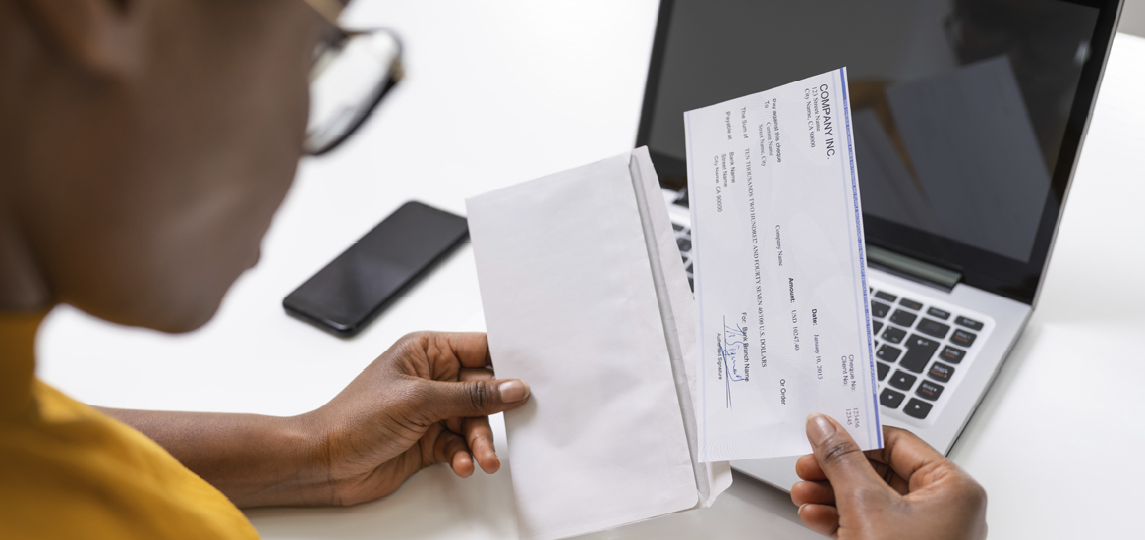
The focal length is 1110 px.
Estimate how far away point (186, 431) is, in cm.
69.3
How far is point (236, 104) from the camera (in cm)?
42.5
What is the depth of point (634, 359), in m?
0.649
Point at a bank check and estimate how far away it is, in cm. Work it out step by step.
Position in the image: (779, 271)
Edges: (776, 89), (783, 454)
Apparent span = sqrt((783 - 776)**2 + (454 - 89)**2) = 365 px
True span ~ 19.6 cm
Depth = focal length * true span / apparent span = 1110 * 19.6 / 365 = 59.6 cm
